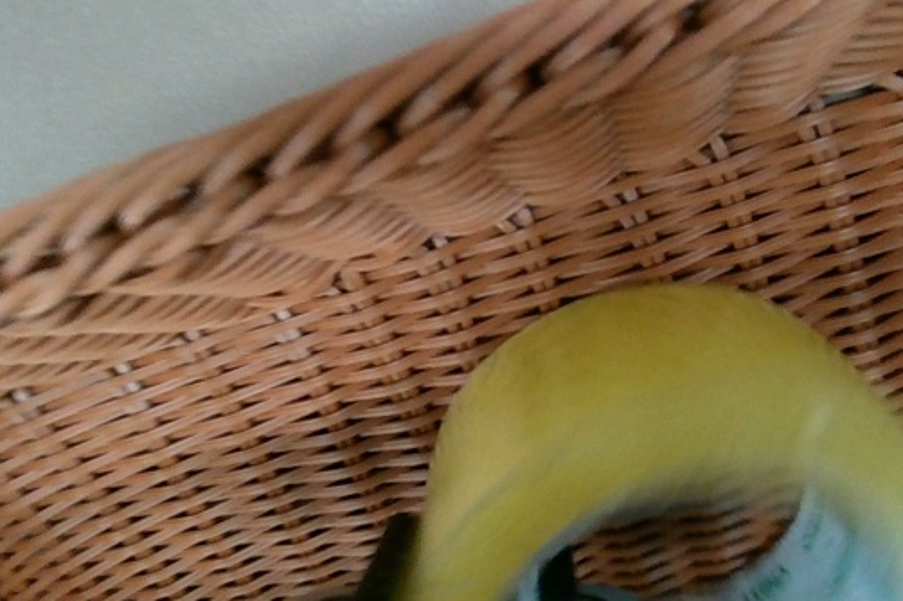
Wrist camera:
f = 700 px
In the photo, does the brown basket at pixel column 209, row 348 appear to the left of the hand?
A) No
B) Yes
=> B) Yes
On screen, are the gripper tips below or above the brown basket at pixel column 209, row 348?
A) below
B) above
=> A) below
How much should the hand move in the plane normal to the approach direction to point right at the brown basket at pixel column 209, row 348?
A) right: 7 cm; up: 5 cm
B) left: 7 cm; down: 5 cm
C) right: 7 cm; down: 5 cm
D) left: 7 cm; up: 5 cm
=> D) left: 7 cm; up: 5 cm
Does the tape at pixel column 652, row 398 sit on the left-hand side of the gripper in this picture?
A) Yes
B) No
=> B) No
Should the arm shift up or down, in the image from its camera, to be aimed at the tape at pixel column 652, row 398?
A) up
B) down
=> A) up
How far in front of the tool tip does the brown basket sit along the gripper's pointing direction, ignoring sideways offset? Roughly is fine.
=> 1 cm
